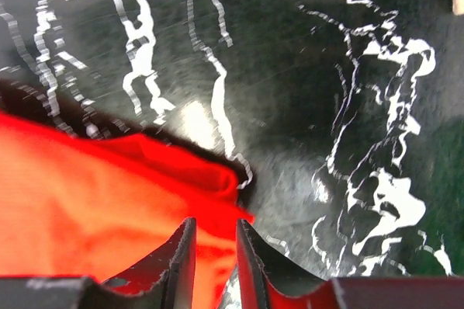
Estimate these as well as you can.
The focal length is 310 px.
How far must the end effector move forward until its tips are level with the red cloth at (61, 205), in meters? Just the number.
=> 0.040
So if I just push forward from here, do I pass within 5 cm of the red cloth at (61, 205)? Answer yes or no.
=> No.
